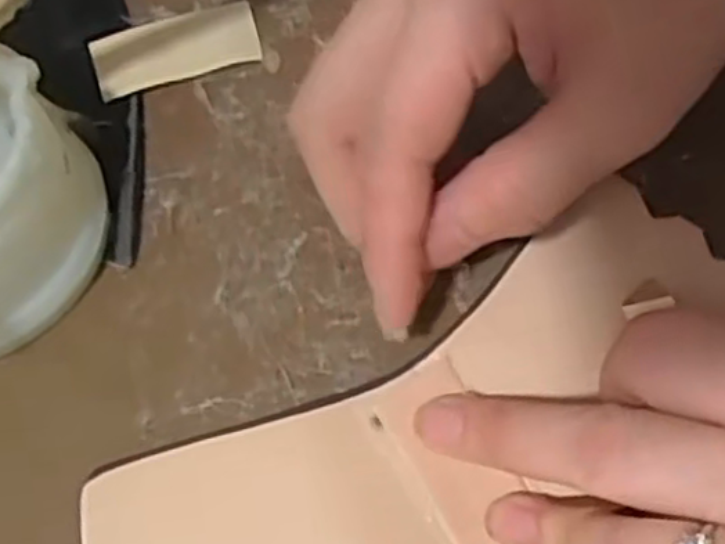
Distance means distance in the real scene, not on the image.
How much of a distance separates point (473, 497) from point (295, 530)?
0.145 feet

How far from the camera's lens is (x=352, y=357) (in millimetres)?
255

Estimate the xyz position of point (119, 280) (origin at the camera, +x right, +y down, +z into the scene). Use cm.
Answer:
(-6.8, 0.3, 27.2)

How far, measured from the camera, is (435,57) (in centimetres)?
20.7

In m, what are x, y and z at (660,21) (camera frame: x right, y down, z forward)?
(0.063, -0.053, 0.204)

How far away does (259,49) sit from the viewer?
30.3 cm

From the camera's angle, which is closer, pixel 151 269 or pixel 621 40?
pixel 621 40

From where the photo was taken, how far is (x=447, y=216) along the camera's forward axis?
226mm

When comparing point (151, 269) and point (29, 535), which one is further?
point (151, 269)

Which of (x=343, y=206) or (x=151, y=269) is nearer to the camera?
(x=343, y=206)

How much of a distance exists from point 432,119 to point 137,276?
106 millimetres

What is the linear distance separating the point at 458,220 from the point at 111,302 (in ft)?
0.342

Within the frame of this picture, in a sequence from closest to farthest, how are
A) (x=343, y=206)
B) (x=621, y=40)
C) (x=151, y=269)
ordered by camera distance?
(x=621, y=40), (x=343, y=206), (x=151, y=269)

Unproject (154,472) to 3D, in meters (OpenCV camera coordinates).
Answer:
(-0.052, 0.050, 0.237)

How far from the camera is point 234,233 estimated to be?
27.5 cm

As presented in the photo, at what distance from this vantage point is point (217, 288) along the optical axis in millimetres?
267

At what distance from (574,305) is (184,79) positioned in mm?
139

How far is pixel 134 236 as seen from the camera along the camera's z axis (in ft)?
0.909

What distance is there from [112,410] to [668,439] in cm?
14.2

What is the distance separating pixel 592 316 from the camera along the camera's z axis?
0.803 feet

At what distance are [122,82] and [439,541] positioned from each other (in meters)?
0.169

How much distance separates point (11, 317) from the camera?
0.255 metres

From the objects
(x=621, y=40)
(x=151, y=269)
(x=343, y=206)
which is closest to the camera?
(x=621, y=40)
